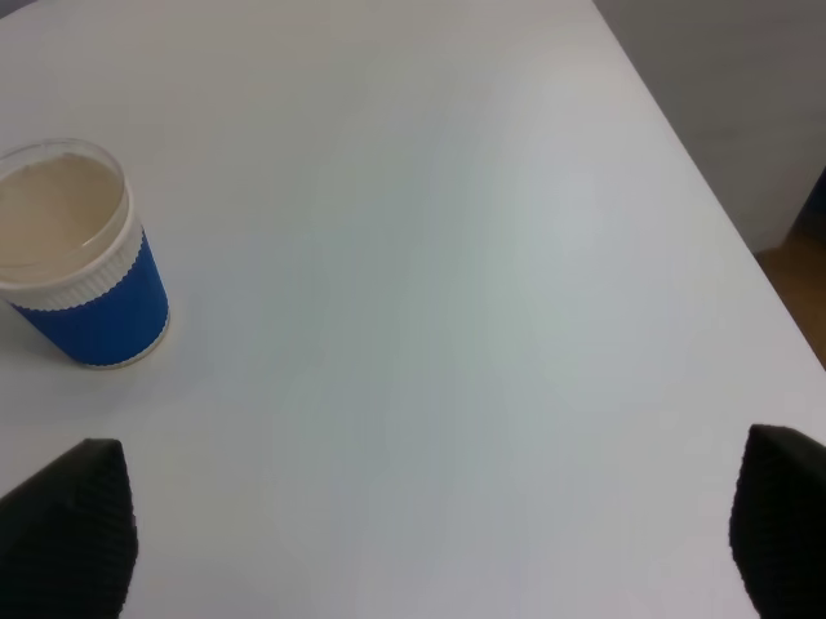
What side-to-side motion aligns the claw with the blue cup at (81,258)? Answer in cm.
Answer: left 14 cm
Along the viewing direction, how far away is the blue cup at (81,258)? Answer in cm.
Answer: 33 cm
